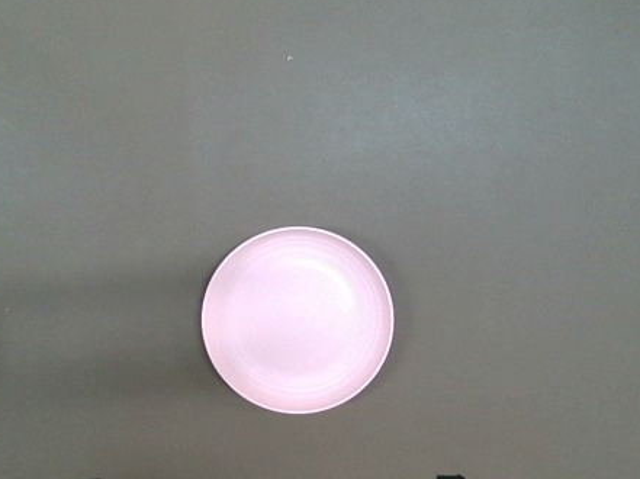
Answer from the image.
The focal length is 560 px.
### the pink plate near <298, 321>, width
0.199 metres

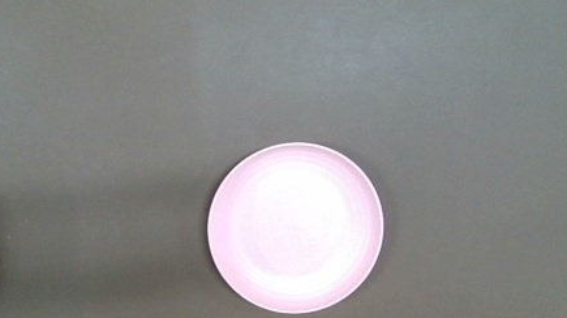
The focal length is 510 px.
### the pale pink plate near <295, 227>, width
0.198 metres

